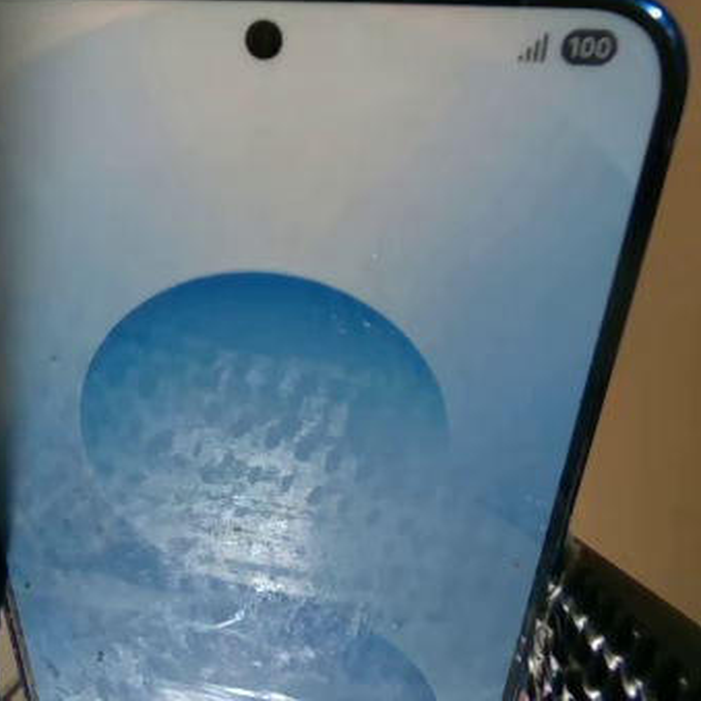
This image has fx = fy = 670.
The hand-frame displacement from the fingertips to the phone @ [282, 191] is 0 inches right, 2 inches up and 0 inches back.
